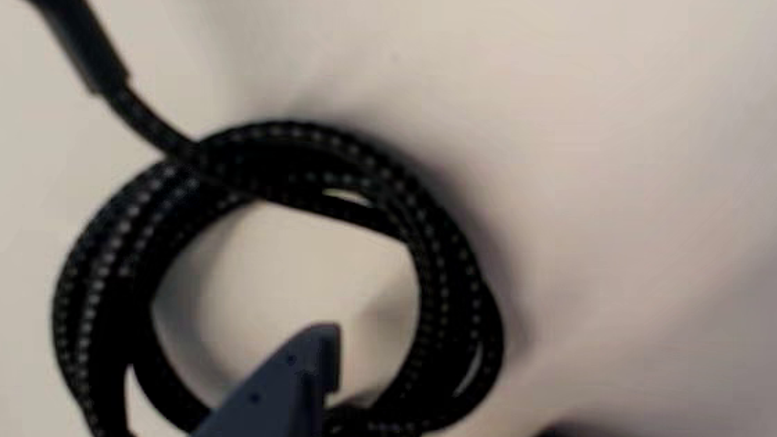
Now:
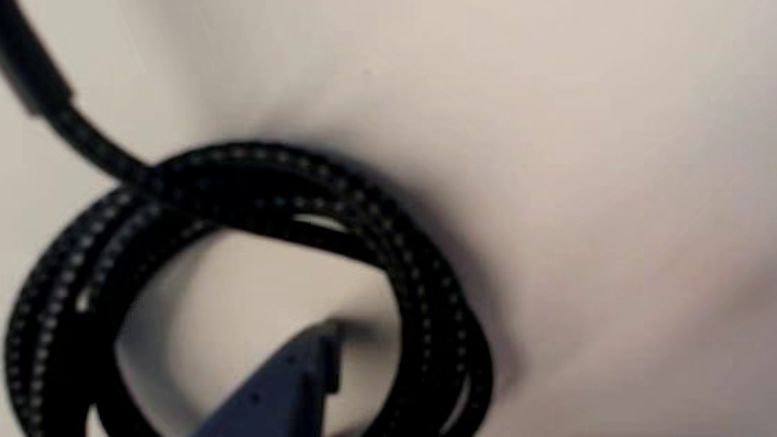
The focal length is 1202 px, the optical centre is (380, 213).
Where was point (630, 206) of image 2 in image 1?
[636, 188]
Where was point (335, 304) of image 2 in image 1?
[358, 274]
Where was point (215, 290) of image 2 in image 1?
[247, 258]
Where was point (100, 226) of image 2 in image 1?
[147, 197]
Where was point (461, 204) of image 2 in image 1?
[479, 183]
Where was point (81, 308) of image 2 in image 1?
[123, 273]
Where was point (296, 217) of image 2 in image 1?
[325, 191]
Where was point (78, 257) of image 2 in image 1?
[125, 225]
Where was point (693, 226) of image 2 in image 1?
[694, 209]
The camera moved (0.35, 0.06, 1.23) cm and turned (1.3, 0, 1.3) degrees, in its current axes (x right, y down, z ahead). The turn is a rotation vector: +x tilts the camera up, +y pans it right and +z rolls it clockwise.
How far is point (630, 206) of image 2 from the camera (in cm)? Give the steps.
Same point in image 1: (636, 188)
Lens distortion: small
With the camera's turn undone = (636, 188) rotated by (-1.3, 0, -1.3) degrees = (636, 209)
Shift in x = 636 − 630 = 6 px, too small to triangulate
Depth ≈ 16.4 cm
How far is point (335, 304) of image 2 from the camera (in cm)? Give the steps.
Same point in image 1: (358, 274)
Lens distortion: small
With the camera's turn undone = (358, 274) rotated by (-1.3, 0, -1.3) degrees = (360, 302)
Shift in x = 360 − 335 = 25 px
Pixels from centre = 360 − 380 = -20 px
Depth = (focal length × move right − pixels from centre × move ahead) / shift = (1202 × 0.35 − (-20) × 1.23) / 25 = (420.7 − (-24.6)) / 25 = 445.3 / 25 = 17.8 cm
